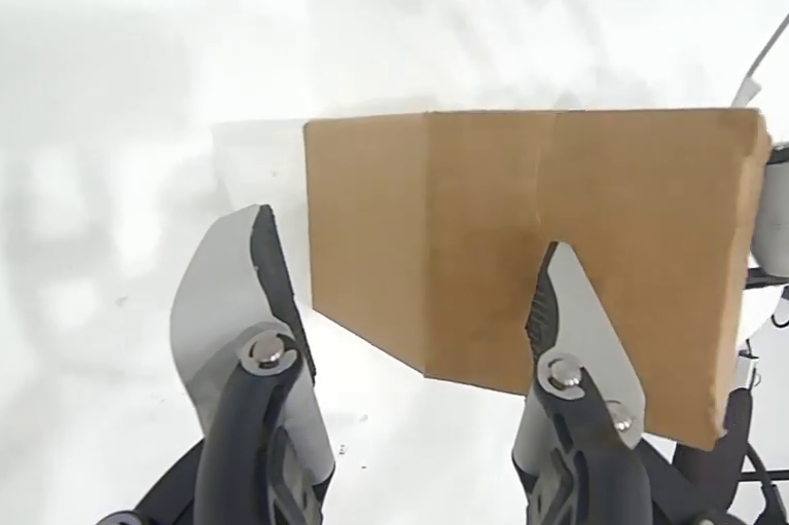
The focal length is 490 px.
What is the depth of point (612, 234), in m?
0.124
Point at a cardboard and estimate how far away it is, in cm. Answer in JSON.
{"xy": [434, 216], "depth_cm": 14.4}
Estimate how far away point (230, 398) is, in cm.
7.6
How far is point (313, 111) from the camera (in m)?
0.201
